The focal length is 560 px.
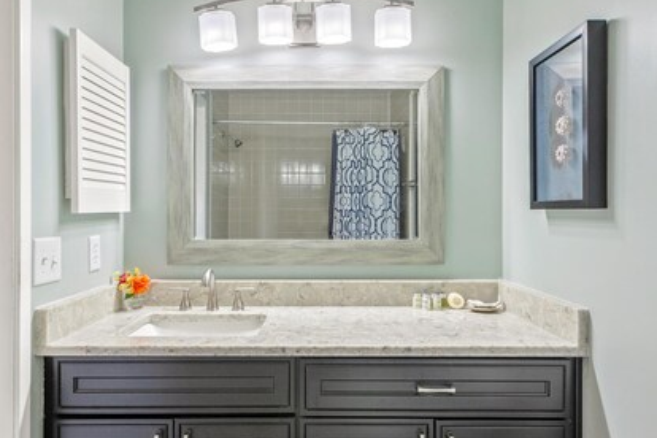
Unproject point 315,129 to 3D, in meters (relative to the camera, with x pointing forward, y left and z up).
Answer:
(2.26, 0.06, 0.36)

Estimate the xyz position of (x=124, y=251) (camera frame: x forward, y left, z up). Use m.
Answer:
(2.27, 0.83, -0.13)

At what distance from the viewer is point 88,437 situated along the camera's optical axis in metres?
1.65

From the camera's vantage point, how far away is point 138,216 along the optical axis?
2268 mm

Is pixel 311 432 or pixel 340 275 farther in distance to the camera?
pixel 340 275

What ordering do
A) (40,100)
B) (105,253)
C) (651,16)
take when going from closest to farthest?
(651,16) → (40,100) → (105,253)

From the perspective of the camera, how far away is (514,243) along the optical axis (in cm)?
219

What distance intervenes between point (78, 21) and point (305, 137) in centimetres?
91

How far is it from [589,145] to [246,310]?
134 cm

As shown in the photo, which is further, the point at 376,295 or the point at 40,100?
the point at 376,295

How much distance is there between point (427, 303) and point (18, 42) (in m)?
1.63

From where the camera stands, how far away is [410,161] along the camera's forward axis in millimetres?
2275

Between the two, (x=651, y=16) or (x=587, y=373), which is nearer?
(x=651, y=16)

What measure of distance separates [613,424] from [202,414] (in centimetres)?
114

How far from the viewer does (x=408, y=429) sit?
1665mm

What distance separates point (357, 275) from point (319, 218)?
0.92 feet

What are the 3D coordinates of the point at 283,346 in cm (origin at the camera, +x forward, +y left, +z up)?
(165, 13, -37)

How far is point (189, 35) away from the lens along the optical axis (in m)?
2.25

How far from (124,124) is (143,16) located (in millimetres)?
474

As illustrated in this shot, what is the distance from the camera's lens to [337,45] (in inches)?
88.8

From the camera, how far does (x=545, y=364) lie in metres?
1.68

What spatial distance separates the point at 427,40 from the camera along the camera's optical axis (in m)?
2.27

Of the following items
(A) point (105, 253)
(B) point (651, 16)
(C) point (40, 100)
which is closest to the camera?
(B) point (651, 16)
